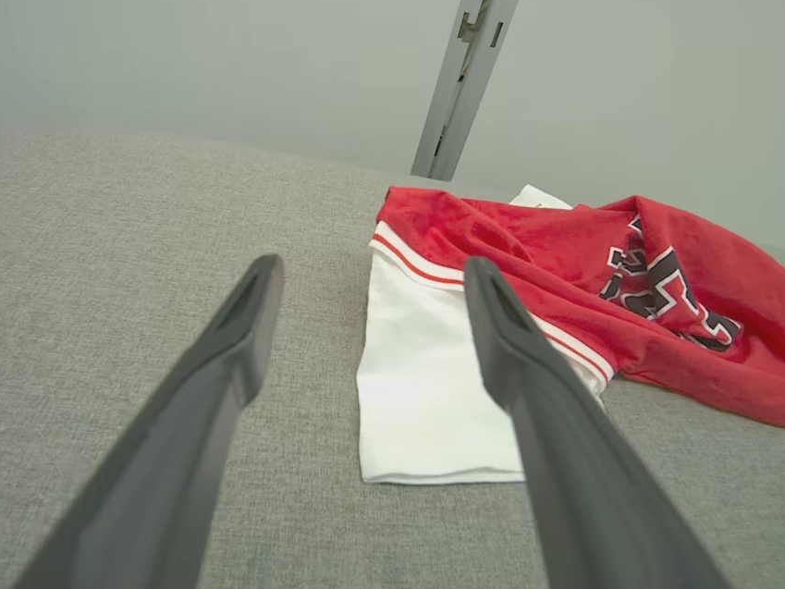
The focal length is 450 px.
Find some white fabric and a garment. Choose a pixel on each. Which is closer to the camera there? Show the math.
White fabric: at (435, 428), depth ≈ 20.6 cm
Garment: at (678, 310), depth ≈ 27.5 cm
Comparison: 20.6 < 27.5
Closer to the camera: white fabric
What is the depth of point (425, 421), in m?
0.208
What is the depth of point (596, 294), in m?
0.283
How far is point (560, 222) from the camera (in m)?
0.314
